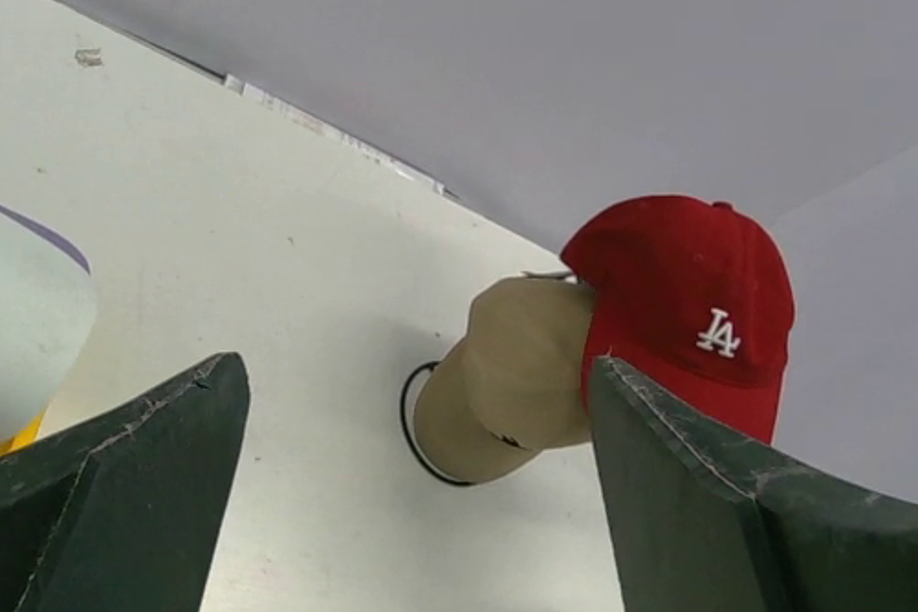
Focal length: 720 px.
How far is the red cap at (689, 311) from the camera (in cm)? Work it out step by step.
Physical size ≈ 14.7 cm
Edge pixels: (596, 294), (789, 330)
Apparent size = √((789 - 596)² + (330 - 294)²) = 196 px
Depth = focal length × physical size / apparent size = 720 × 14.7 / 196 = 54.0 cm
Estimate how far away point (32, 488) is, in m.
0.077
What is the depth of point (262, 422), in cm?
65.9
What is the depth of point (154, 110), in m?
0.735
